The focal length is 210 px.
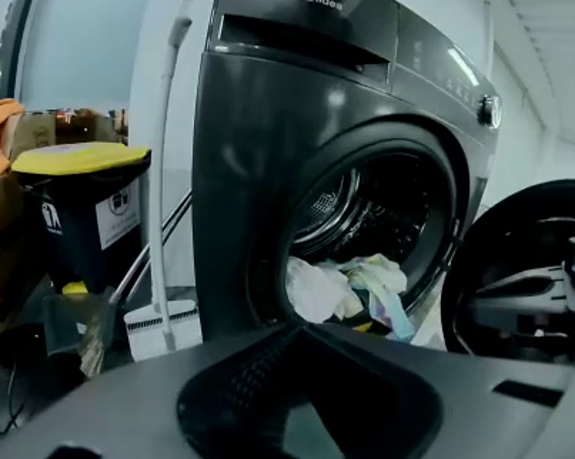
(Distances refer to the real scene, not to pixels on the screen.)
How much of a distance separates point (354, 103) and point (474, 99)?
267 millimetres

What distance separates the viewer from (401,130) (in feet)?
0.818

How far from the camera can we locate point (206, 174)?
0.205 meters

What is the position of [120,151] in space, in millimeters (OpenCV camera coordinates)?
(-581, -262, 616)

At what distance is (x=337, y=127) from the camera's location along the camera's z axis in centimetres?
21.3

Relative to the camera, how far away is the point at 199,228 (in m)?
0.229

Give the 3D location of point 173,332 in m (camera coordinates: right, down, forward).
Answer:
(-0.345, 0.315, 0.582)

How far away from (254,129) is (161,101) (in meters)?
0.301

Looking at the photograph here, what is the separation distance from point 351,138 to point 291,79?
0.096 metres

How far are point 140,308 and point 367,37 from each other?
831 mm

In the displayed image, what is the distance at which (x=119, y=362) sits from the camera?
46.2 centimetres

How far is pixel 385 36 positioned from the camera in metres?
0.179

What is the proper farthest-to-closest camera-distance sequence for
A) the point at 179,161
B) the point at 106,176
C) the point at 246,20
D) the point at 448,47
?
the point at 179,161 → the point at 106,176 → the point at 448,47 → the point at 246,20

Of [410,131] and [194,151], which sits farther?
[410,131]

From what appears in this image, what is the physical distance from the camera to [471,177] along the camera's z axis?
33.1 centimetres

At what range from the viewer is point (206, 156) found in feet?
0.643

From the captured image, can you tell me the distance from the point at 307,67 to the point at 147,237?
3.176ft

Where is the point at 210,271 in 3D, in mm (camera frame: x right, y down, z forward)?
(-95, 52, 257)

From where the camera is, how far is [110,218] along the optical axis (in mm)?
593

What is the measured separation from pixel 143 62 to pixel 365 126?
0.909 meters

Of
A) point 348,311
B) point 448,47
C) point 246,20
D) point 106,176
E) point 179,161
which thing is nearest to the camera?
point 246,20

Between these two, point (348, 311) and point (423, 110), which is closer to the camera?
point (423, 110)

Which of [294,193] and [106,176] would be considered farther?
[106,176]
